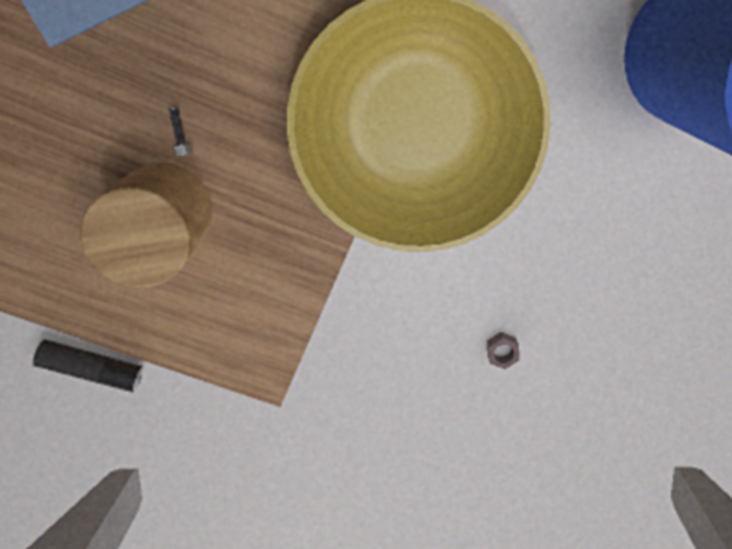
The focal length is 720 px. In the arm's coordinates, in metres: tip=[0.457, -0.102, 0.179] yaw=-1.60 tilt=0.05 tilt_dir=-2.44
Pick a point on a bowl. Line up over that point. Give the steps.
Bowl: pixel (419, 121)
Going straight down, the gripper lands at: (389, 117)
Error right in the picture ≈ 0.014 m
Error up in the picture ≈ -0.002 m
Picture right, in the arm's axes = (cos(yaw), sin(yaw)) = (cos(-1.60), sin(-1.60)) = (-0.029, -1.000)
Picture up, in the arm's axes = (-sin(yaw), cos(yaw)) = (1.000, -0.029)
Move = error right × picture right + error up × picture up = 0.014 × (-0.029, -1.000) + (-0.002) × (1.000, -0.029) = (-0.002, -0.014) m
New position = tip + move = (0.457, -0.102) + (-0.002, -0.014) = (0.455, -0.116) m
Length of the move = √((-0.002)² + (-0.014)²) = 0.014 m
Lined up before the move (within 0.02 m)? 0.014 < 0.02, so yes
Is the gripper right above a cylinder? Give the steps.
Cylinder: pixel (147, 225)
Going straight down, the gripper lands at: (389, 117)
Error right in the picture ≈ -0.101 m
Error up in the picture ≈ -0.038 m
Picture right, in the arm's axes = (cos(yaw), sin(yaw)) = (cos(-1.60), sin(-1.60)) = (-0.029, -1.000)
Picture up, in the arm's axes = (-sin(yaw), cos(yaw)) = (1.000, -0.029)
Move = error right × picture right + error up × picture up = -0.101 × (-0.029, -1.000) + (-0.038) × (1.000, -0.029) = (-0.035, 0.102) m
New position = tip + move = (0.457, -0.102) + (-0.035, 0.102) = (0.422, 0.000) m
Length of the move = √((-0.035)² + 0.102²) = 0.108 m
Lined up (within 0.02 m)? 0.108 ≥ 0.02, so no
